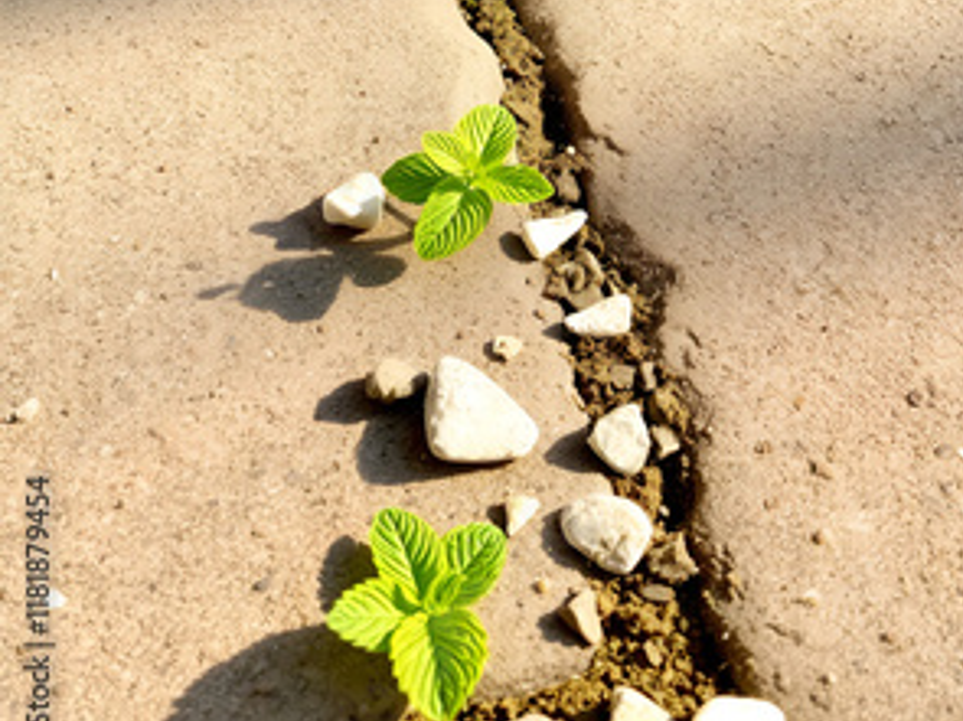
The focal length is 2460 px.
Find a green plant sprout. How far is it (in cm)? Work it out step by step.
Position in the image: (426, 608)
Opposite edges: (416, 517), (429, 719)
Size in pixels = sqrt((429 - 416)**2 + (719 - 517)**2) = 202 px
Actual size ~ 4.1 cm
Distance from the camera = focal length * actual size / size in pixels = 2460 * 4.1 / 202 = 49.9 cm
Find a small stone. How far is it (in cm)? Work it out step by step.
Position in the image: (474, 419)
Opposite edges: (429, 386), (520, 455)
Size in pixels = sqrt((520 - 429)**2 + (455 - 386)**2) = 114 px
Actual size ~ 2.5 cm
Distance from the camera = focal length * actual size / size in pixels = 2460 * 2.5 / 114 = 53.9 cm
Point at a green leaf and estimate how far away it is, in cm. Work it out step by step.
Position in the image: (439, 660)
Opposite edges: (429, 719), (448, 611)
Size in pixels = sqrt((448 - 429)**2 + (719 - 611)**2) = 110 px
Actual size ~ 2.2 cm
Distance from the camera = focal length * actual size / size in pixels = 2460 * 2.2 / 110 = 49.2 cm
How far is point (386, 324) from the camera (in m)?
0.563
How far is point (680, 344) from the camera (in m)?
0.564
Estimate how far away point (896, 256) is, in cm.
58.3
